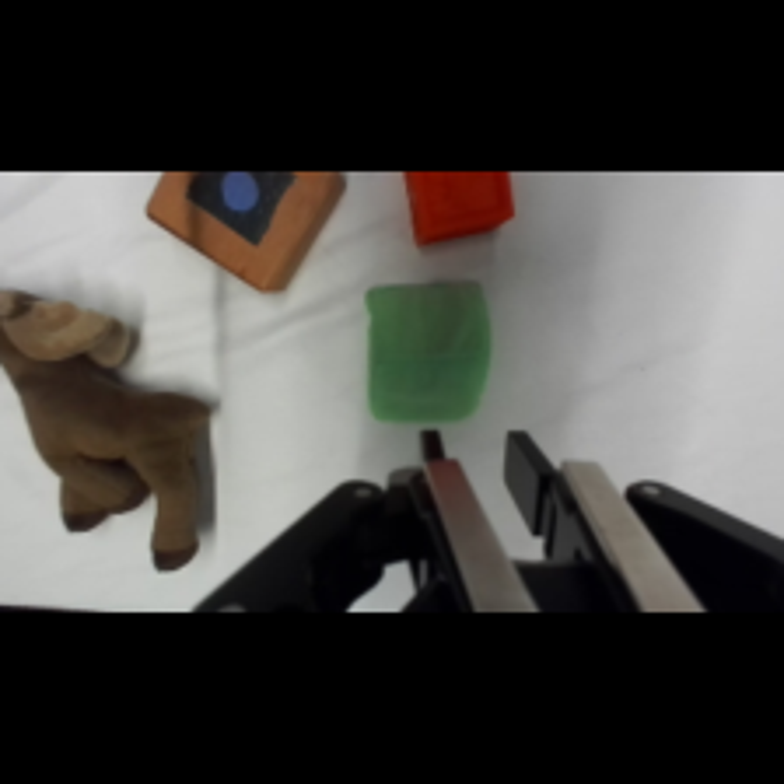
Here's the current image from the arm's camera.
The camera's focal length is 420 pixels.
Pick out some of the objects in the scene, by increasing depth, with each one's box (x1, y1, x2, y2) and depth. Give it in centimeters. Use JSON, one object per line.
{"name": "red block", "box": [406, 172, 514, 245], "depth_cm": 24.6}
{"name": "orange wooden block", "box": [147, 172, 346, 290], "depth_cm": 26.3}
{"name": "green block", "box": [368, 284, 490, 424], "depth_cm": 28.0}
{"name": "brown stuffed animal", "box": [0, 294, 210, 570], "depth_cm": 28.2}

